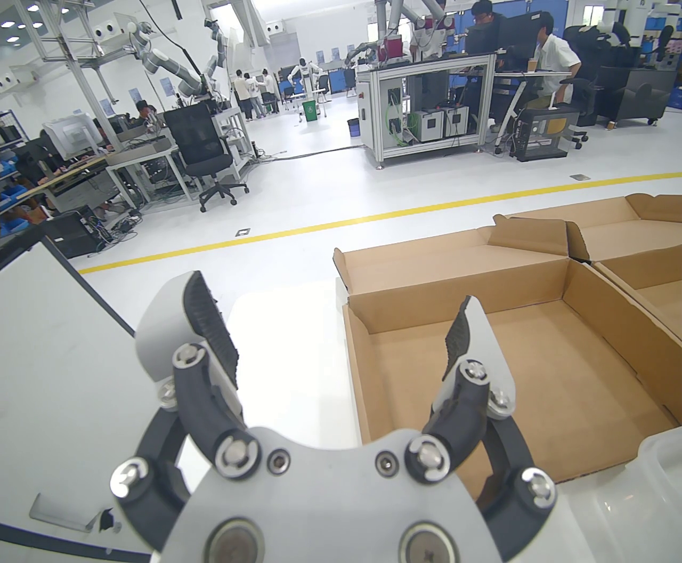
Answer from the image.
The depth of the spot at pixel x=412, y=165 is 9 ft.
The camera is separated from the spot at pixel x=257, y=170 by 12 ft.
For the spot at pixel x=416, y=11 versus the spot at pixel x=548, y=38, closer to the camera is the spot at pixel x=548, y=38.
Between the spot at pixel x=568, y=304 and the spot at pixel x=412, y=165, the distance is 9 ft.
